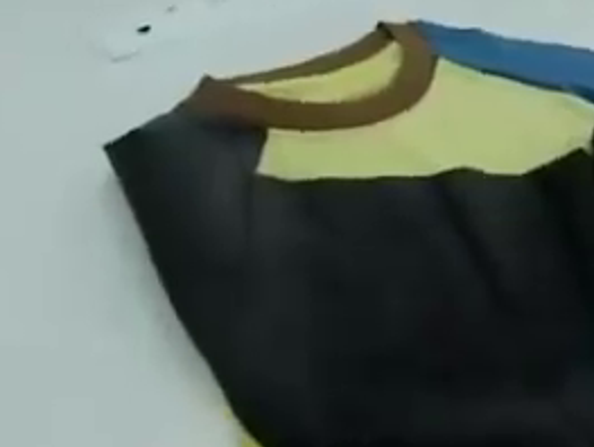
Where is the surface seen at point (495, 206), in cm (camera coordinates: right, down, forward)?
(8.0, -0.7, 18.1)

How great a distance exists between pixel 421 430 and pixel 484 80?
204mm

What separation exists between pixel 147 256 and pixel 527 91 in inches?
8.83

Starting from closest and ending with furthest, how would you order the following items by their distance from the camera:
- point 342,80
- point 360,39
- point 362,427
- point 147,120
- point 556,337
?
point 362,427
point 556,337
point 147,120
point 342,80
point 360,39

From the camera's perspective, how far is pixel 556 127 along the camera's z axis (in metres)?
0.229

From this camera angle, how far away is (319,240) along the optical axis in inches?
6.66

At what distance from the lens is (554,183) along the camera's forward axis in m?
0.192

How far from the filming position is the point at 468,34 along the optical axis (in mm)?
285

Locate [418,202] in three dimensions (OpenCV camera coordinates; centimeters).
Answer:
(4.8, -0.9, 18.5)

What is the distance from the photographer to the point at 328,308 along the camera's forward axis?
0.149m

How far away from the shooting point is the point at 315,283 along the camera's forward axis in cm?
15.6

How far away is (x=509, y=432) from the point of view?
0.125m

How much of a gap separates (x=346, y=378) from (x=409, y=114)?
0.140 m

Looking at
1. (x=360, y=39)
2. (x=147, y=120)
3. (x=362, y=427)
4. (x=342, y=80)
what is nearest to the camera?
(x=362, y=427)

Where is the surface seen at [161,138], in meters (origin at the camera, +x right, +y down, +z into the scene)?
(-0.059, -0.037, 0.200)

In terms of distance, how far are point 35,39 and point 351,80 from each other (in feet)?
0.718

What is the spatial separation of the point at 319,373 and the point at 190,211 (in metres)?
0.079

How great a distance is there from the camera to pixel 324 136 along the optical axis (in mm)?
209

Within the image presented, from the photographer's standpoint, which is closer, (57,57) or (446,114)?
(446,114)

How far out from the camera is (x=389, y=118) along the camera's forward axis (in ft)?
0.723

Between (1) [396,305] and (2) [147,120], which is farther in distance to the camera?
(2) [147,120]

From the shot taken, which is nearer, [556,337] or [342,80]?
[556,337]

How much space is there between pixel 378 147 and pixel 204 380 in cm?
12.3
